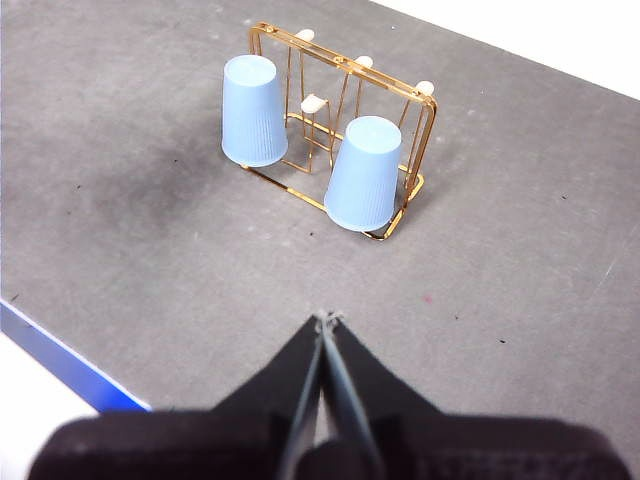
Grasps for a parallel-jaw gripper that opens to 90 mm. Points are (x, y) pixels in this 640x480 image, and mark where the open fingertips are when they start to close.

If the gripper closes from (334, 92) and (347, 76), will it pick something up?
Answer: Yes

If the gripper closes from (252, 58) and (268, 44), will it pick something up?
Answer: No

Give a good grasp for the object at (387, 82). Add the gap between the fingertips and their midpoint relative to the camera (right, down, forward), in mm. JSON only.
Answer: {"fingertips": [[329, 90], [345, 74]], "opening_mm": 33, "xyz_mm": [10, -168, 485]}

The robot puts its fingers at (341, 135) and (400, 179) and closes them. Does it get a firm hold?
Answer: Yes

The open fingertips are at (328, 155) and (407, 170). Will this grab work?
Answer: Yes

